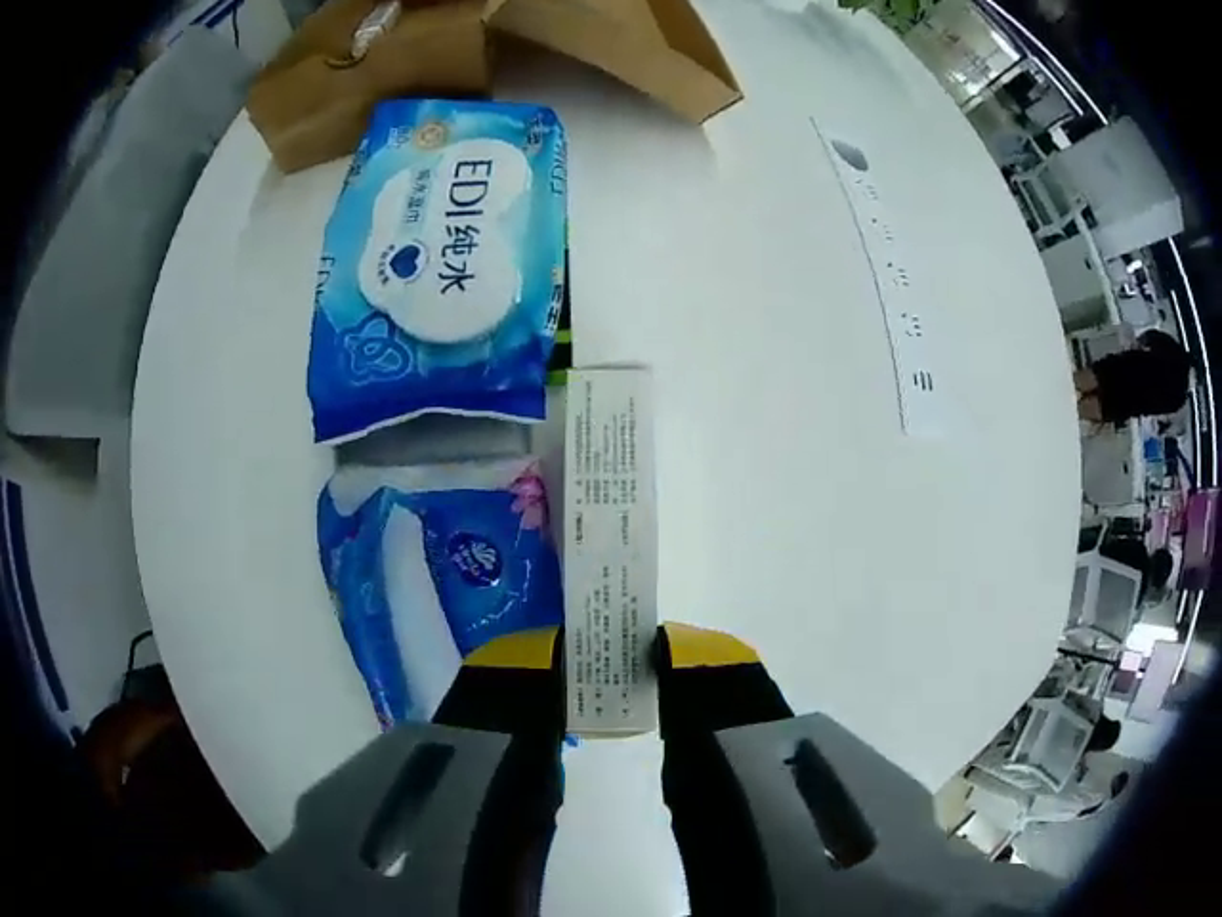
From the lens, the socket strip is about 22.8 cm away.
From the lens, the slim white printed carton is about 11.4 cm away.
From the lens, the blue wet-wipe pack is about 14.1 cm away.
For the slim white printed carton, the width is 2.7 cm.
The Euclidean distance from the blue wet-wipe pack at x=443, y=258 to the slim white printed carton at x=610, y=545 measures 12.9 cm.
